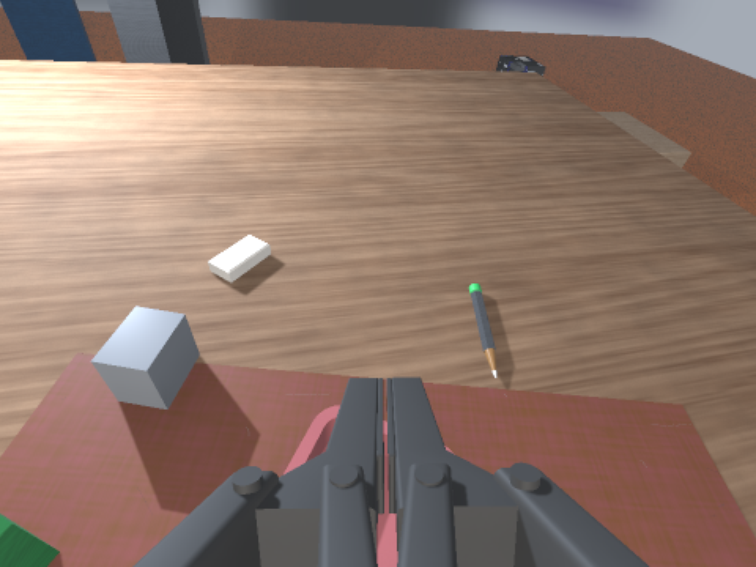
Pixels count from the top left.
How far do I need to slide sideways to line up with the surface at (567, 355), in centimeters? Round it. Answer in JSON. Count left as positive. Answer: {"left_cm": -14}
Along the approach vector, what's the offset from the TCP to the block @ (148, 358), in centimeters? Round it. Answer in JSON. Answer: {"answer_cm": 11}
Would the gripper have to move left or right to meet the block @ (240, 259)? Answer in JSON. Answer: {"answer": "left"}
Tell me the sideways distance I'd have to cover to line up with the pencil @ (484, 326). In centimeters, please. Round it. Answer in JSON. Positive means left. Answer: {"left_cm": -8}
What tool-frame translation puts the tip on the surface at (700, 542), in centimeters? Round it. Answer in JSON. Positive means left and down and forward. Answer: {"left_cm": -17, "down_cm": 13, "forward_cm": 8}
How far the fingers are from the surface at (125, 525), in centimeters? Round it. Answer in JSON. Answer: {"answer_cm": 18}
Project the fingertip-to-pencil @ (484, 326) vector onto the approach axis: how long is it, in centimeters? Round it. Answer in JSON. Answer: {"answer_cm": 19}
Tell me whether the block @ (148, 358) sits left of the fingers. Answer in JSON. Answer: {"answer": true}
